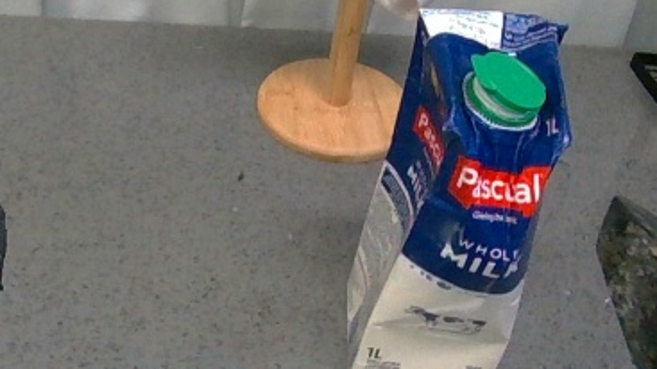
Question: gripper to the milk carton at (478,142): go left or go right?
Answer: right

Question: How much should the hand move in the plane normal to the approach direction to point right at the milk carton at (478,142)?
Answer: right 0.090 meters and down 0.095 meters

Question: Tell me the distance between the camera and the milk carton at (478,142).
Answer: 0.286 meters

